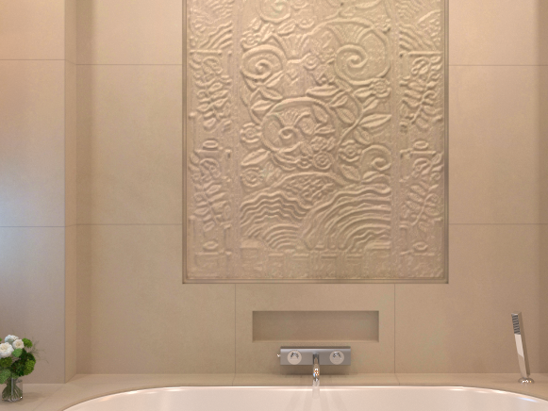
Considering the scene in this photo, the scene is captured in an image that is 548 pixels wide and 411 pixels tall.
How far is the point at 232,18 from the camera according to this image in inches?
133

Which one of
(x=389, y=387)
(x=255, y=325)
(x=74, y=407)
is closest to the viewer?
(x=74, y=407)

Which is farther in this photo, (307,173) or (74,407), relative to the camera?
(307,173)

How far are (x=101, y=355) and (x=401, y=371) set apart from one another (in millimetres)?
1205

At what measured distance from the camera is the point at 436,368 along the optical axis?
11.0 ft

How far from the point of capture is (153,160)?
11.1 ft

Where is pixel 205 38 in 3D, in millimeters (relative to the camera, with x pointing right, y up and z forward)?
(-278, 677, 3377)

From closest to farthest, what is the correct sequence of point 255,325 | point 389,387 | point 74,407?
point 74,407
point 389,387
point 255,325

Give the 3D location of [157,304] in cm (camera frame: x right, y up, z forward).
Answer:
(-47, -39, 340)

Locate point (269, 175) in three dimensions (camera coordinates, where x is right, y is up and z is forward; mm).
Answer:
(-18, 121, 3387)

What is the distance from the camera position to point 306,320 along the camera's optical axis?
342 cm

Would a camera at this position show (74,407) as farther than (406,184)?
No

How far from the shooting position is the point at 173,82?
132 inches

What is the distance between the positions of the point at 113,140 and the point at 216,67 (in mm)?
507

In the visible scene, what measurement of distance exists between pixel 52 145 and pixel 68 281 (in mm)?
529

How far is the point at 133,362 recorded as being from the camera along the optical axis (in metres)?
3.41

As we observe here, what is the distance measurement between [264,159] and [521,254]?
110 cm

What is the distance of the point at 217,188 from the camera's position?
3.40 m

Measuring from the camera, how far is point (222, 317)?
3390 millimetres

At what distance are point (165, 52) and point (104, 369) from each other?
4.25 ft

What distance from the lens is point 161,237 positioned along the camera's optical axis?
3388 mm

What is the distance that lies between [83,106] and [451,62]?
4.88 feet
